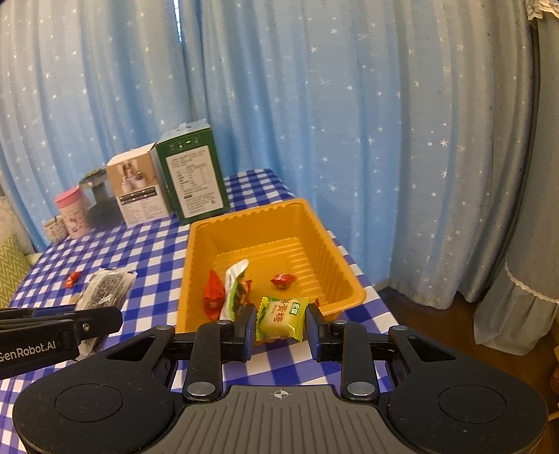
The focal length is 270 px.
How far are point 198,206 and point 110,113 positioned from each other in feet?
1.896

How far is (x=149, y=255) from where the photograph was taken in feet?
1.708

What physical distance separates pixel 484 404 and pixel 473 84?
987mm

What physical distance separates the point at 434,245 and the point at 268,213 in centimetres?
82.4

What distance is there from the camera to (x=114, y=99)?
2.468 feet

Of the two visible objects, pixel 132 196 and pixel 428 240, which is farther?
pixel 428 240

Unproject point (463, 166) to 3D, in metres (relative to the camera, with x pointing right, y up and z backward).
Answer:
(0.649, 0.227, -0.794)

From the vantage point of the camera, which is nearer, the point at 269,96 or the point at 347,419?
the point at 347,419

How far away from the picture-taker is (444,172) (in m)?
0.823

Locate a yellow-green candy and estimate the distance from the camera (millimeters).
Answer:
(281, 317), 127 millimeters

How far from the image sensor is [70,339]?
92mm

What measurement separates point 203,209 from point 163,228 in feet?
0.366

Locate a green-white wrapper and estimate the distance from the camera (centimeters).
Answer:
(236, 288), 33.7 centimeters

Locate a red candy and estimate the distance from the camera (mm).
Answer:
[282, 281], 384 mm

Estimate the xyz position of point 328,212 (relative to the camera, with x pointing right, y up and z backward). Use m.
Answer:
(0.180, 0.056, -0.998)

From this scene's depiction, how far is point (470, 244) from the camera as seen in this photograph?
93.0cm

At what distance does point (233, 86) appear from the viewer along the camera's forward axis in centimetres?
71.1

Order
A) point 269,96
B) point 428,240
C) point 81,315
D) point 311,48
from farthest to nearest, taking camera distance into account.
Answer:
point 428,240 > point 269,96 > point 311,48 > point 81,315

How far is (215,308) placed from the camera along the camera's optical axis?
0.339 m

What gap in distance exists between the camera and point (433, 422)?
39 millimetres

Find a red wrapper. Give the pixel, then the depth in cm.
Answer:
[214,293], 33.4 cm
